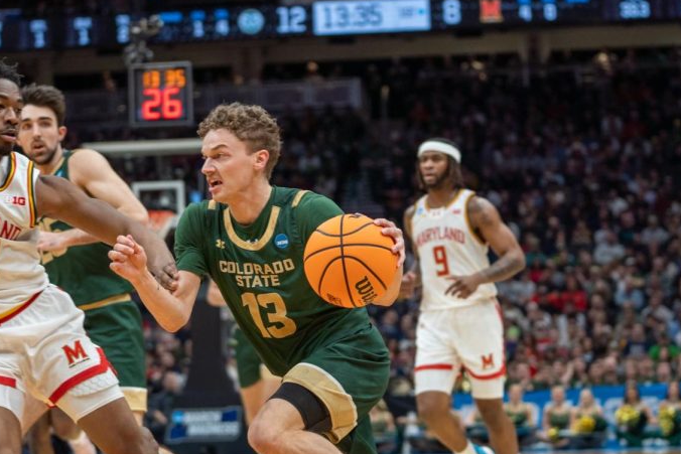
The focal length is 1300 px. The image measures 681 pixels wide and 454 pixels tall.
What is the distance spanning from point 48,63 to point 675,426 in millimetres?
22048

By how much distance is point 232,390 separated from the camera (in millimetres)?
16857

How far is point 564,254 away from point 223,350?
29.5ft

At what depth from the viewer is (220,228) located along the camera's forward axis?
541cm

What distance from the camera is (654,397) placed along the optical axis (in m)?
18.1

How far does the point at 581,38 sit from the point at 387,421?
19109 mm

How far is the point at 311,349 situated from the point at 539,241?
19.9 metres

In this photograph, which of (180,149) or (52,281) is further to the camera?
(180,149)

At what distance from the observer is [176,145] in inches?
651

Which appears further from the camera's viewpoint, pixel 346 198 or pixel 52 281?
pixel 346 198

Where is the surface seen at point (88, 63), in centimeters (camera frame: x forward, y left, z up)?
(3486, 678, 438)

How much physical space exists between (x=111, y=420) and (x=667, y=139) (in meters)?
24.4

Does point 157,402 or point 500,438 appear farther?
point 157,402

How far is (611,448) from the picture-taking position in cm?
1770

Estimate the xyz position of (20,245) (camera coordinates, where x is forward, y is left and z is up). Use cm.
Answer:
(551, 137, -8)

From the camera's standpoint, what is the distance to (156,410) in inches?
689

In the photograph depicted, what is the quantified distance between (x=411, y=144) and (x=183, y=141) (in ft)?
44.4

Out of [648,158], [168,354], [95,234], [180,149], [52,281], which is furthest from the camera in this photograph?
[648,158]

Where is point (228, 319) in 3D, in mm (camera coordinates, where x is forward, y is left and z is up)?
(16743, 1451, -1197)

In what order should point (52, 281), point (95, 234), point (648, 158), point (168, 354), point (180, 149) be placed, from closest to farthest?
point (95, 234) → point (52, 281) → point (180, 149) → point (168, 354) → point (648, 158)

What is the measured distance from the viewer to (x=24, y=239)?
5.55 meters

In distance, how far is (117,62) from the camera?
34.9m

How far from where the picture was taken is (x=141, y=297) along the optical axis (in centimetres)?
496
